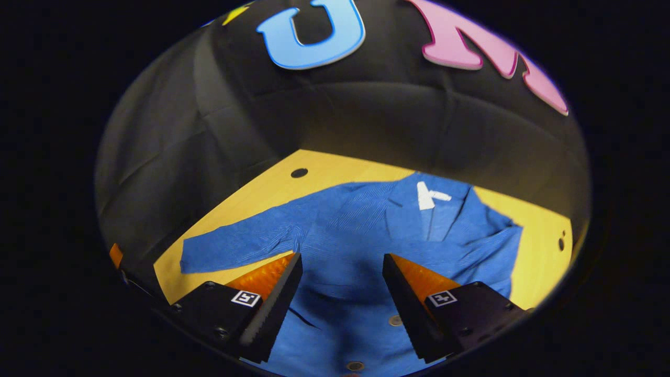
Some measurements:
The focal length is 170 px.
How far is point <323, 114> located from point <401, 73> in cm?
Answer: 25.5
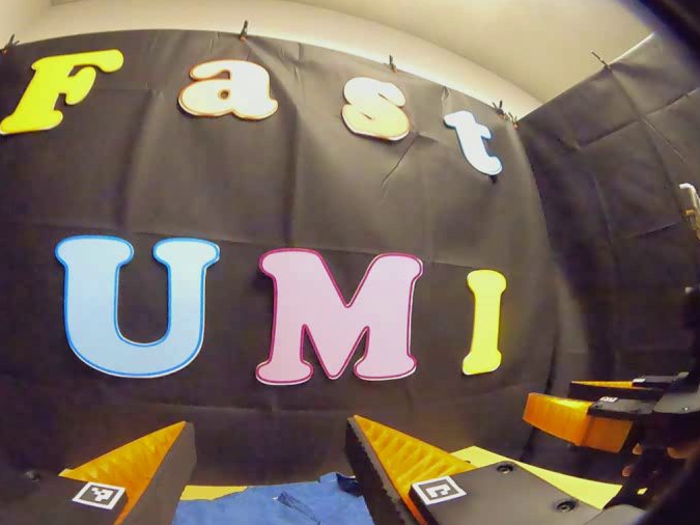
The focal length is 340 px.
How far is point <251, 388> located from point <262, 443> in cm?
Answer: 14.4
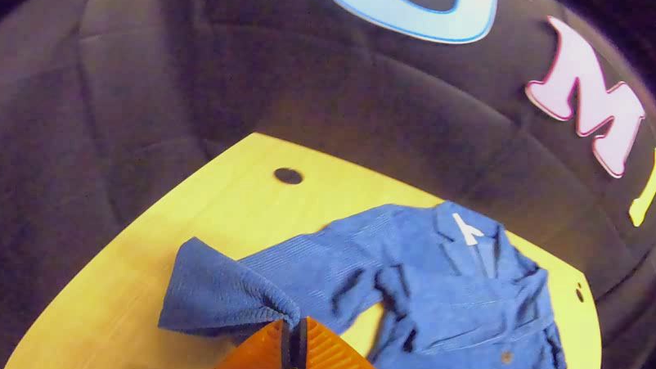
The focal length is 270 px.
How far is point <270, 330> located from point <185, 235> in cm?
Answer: 24.1
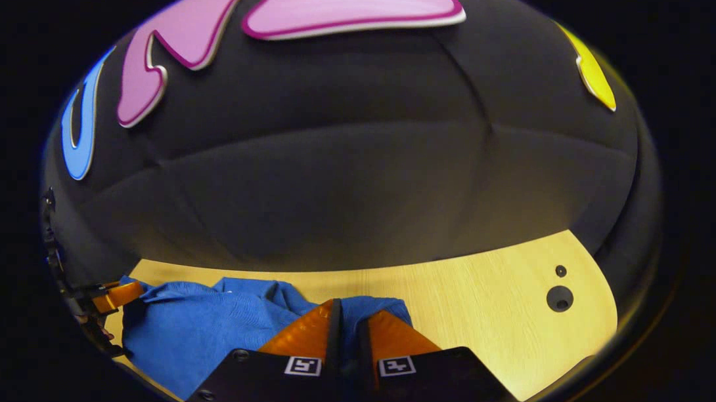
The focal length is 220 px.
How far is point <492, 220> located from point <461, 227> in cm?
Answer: 4.7
